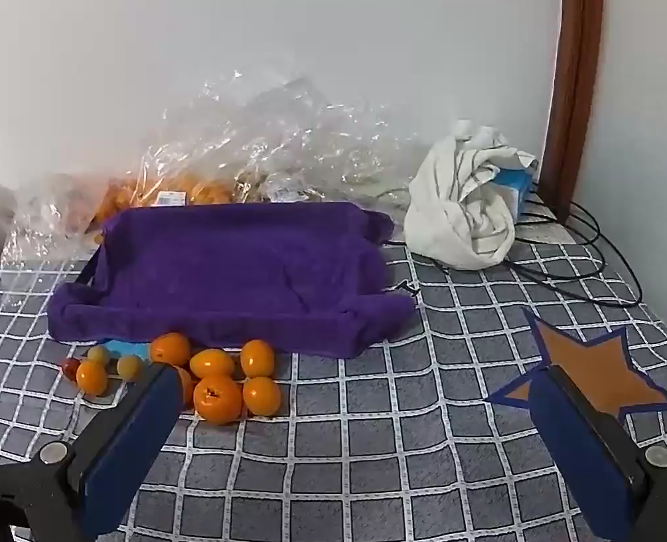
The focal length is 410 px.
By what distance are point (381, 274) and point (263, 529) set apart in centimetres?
28.0

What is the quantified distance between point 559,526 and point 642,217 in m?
0.438

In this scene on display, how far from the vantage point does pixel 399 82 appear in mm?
585

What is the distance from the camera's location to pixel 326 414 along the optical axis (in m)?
0.325

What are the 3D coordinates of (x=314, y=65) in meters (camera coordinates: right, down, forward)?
(-0.031, -0.311, 0.567)

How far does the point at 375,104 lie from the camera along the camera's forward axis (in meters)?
0.604

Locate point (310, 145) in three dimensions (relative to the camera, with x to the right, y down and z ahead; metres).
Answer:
(-0.034, -0.183, 0.579)

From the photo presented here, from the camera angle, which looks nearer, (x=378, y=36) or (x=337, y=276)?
(x=337, y=276)

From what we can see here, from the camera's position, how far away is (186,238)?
0.527 m

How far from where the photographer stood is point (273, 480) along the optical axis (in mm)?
277

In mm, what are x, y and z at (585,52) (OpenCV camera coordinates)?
(393, -342, 487)

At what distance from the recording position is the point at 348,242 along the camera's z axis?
0.458m

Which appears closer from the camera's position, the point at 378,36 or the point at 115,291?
the point at 115,291

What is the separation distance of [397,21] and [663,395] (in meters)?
0.595

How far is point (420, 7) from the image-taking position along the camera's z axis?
51.1 cm

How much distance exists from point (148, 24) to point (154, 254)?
361mm

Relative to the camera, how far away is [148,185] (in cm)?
58.6

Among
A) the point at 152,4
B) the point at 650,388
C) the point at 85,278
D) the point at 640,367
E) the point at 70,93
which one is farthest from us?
the point at 70,93

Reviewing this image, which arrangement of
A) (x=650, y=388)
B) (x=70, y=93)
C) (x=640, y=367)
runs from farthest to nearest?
(x=70, y=93) > (x=640, y=367) > (x=650, y=388)

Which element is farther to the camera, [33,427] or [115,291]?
[115,291]

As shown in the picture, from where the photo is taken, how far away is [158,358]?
13.54 inches

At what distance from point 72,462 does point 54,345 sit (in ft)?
1.352

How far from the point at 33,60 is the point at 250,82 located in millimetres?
424
